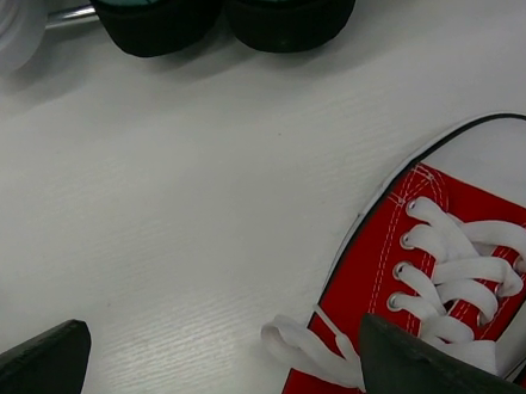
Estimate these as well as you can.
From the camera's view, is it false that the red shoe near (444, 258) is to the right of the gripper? No
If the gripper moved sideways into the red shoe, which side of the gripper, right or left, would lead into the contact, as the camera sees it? Right
